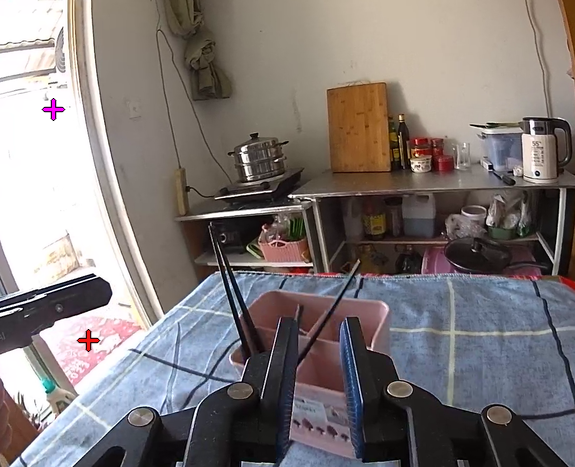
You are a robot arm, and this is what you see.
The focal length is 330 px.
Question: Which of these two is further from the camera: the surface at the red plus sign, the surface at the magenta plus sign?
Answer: the surface at the magenta plus sign

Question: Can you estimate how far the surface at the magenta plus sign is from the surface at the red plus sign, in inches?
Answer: 91.5 inches

